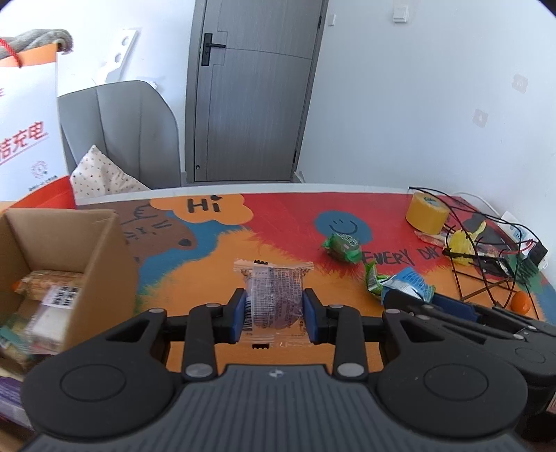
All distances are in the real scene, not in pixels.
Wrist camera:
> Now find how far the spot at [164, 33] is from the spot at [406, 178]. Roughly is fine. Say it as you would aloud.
one hundred sixty-two centimetres
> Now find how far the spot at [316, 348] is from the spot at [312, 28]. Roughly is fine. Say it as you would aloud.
one hundred ninety-two centimetres
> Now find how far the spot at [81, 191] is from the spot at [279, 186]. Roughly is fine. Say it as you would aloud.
fifty-five centimetres
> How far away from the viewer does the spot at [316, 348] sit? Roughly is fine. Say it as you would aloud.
twenty-three centimetres
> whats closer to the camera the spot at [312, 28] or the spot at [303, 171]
the spot at [312, 28]
